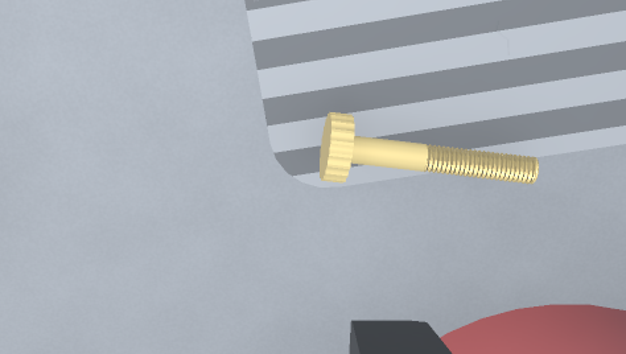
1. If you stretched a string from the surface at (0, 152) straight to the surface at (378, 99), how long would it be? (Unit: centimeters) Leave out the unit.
8
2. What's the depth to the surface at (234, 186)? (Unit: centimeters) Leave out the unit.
20
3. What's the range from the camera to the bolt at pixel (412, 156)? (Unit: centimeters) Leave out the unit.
18
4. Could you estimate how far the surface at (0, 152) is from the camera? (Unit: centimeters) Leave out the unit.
19
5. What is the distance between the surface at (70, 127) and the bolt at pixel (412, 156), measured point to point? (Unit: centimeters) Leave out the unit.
7
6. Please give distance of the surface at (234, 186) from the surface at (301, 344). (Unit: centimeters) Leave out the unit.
5
